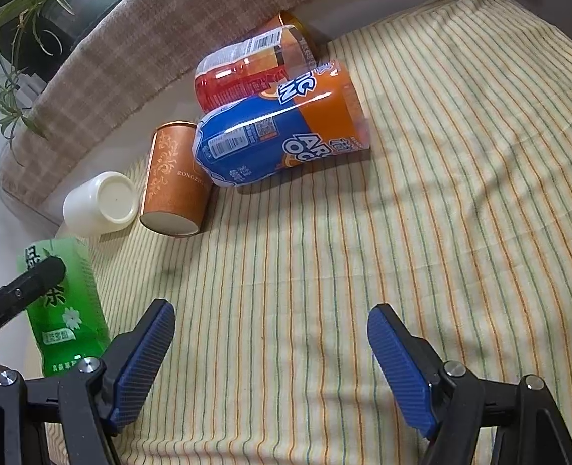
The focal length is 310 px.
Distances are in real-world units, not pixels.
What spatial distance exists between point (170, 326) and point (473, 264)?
0.479 ft

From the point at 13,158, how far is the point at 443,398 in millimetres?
678

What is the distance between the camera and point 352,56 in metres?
0.280

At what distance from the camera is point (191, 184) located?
244 millimetres

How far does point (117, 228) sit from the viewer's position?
32.8 centimetres

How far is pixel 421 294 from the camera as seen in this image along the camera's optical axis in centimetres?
14.9

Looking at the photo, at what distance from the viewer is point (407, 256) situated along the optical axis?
0.535ft

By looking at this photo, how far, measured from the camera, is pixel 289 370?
165mm

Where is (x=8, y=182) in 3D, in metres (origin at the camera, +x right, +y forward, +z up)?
(-0.583, 0.452, 0.100)

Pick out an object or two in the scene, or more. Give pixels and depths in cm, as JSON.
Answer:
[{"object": "blue-orange cup", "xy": [280, 131], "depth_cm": 19.5}, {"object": "red cup", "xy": [249, 72], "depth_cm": 22.9}, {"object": "white cup", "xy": [99, 202], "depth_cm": 29.9}, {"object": "orange cup", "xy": [177, 181], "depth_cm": 23.7}]

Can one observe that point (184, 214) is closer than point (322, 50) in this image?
Yes

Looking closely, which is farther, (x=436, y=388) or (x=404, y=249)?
(x=404, y=249)

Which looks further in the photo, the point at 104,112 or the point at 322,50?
the point at 104,112

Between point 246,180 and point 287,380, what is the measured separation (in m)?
0.147

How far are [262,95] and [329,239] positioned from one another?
0.360ft

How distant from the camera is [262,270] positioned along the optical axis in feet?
0.692

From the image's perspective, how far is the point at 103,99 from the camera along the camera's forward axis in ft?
1.157

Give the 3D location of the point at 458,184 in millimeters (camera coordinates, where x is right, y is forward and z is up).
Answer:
(103, 163, 28)
